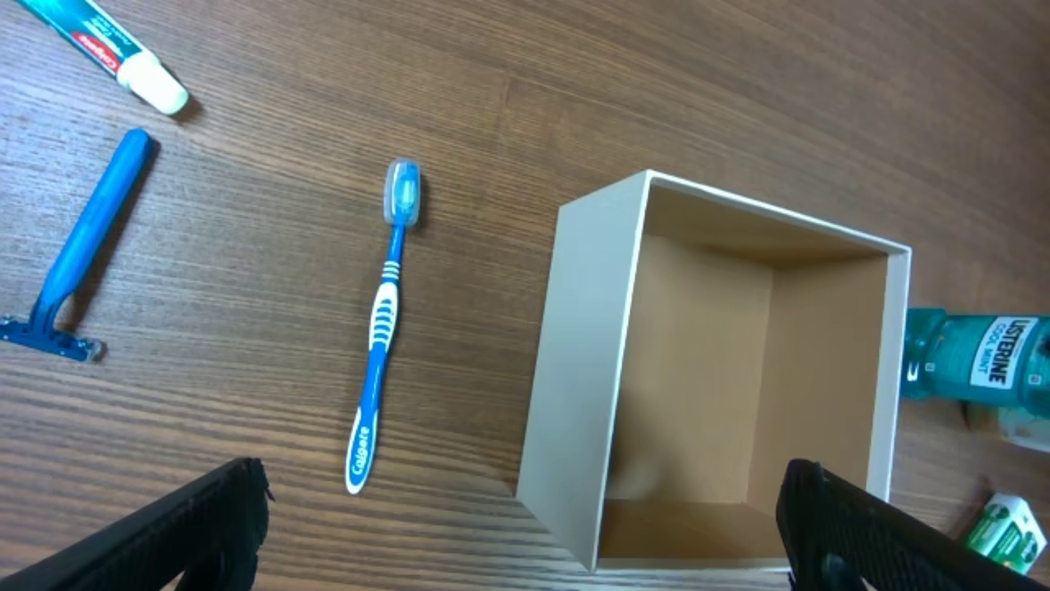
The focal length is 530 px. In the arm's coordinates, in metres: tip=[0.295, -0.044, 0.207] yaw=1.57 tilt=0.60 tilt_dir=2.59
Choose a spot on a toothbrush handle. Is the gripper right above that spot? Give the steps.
Toothbrush handle: pixel (384, 306)
Where the gripper would land: (391, 370)
Offset right in the image: about -0.006 m
Offset up in the image: about 0.037 m
Image right, in the arm's axes = (cos(yaw), sin(yaw)) = (cos(1.57), sin(1.57)) = (0.001, 1.000)
Image up, in the arm's axes = (-sin(yaw), cos(yaw)) = (-1.000, 0.001)
Move = offset right * image right + offset up * image up = -0.006 * (0.001, 1.000) + 0.037 * (-1.000, 0.001) = (-0.037, -0.006) m
Goal = tip + move = (0.295, -0.044) + (-0.037, -0.006) = (0.258, -0.050) m
Length of the move = sqrt((-0.037)^2 + (-0.006)^2) = 0.037 m
Lined up (within 0.02 m)? 0.037 >= 0.02, so no
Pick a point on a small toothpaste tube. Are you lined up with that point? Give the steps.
Small toothpaste tube: pixel (122, 48)
Where the gripper would land: (391, 370)
Offset right in the image: about -0.129 m
Offset up in the image: about 0.154 m
Image right, in the arm's axes = (cos(yaw), sin(yaw)) = (cos(1.57), sin(1.57)) = (0.001, 1.000)
Image up, in the arm's axes = (-sin(yaw), cos(yaw)) = (-1.000, 0.001)
Move = offset right * image right + offset up * image up = -0.129 * (0.001, 1.000) + 0.154 * (-1.000, 0.001) = (-0.154, -0.129) m
Goal = tip + move = (0.295, -0.044) + (-0.154, -0.129) = (0.141, -0.173) m
Length of the move = sqrt((-0.154)^2 + (-0.129)^2) = 0.201 m
Lined up (within 0.02 m)? 0.201 >= 0.02, so no
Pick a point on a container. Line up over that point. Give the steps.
Container: pixel (724, 330)
Where the gripper would land: (391, 370)
Offset right in the image: about 0.233 m
Offset up in the image: about 0.024 m
Image right, in the arm's axes = (cos(yaw), sin(yaw)) = (cos(1.57), sin(1.57)) = (0.001, 1.000)
Image up, in the arm's axes = (-sin(yaw), cos(yaw)) = (-1.000, 0.001)
Move = offset right * image right + offset up * image up = 0.233 * (0.001, 1.000) + 0.024 * (-1.000, 0.001) = (-0.024, 0.233) m
Goal = tip + move = (0.295, -0.044) + (-0.024, 0.233) = (0.271, 0.189) m
Length of the move = sqrt((-0.024)^2 + 0.233^2) = 0.234 m
Lined up before the move (within 0.02 m)? 0.234 >= 0.02, so no
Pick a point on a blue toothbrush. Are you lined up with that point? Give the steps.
Blue toothbrush: pixel (402, 194)
Where the gripper would land: (391, 370)
Offset right in the image: about 0.001 m
Offset up in the image: about 0.097 m
Image right, in the arm's axes = (cos(yaw), sin(yaw)) = (cos(1.57), sin(1.57)) = (0.001, 1.000)
Image up, in the arm's axes = (-sin(yaw), cos(yaw)) = (-1.000, 0.001)
Move = offset right * image right + offset up * image up = 0.001 * (0.001, 1.000) + 0.097 * (-1.000, 0.001) = (-0.097, 0.001) m
Goal = tip + move = (0.295, -0.044) + (-0.097, 0.001) = (0.198, -0.043) m
Length of the move = sqrt((-0.097)^2 + 0.001^2) = 0.097 m
Lined up (within 0.02 m)? 0.097 >= 0.02, so no
